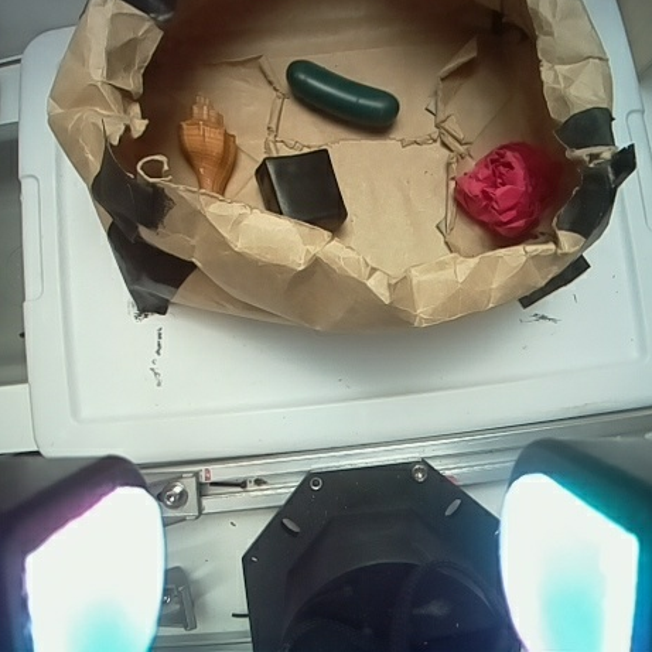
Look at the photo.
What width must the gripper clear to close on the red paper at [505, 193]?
5.1 cm
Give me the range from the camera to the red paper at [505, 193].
28.4 cm
